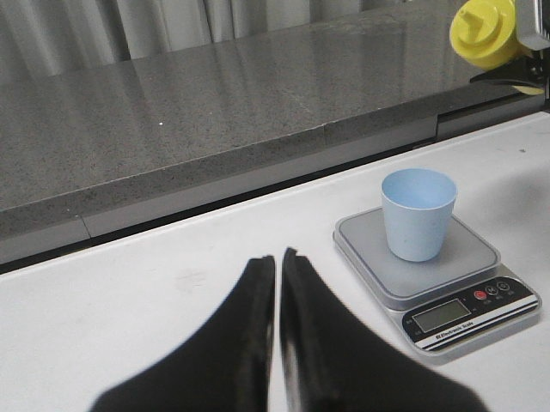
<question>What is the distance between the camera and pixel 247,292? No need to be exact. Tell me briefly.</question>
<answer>About 4 in from the camera.</answer>
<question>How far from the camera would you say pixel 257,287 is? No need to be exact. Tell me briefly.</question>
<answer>About 4 in.</answer>
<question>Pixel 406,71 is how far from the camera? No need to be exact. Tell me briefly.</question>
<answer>About 31 in.</answer>
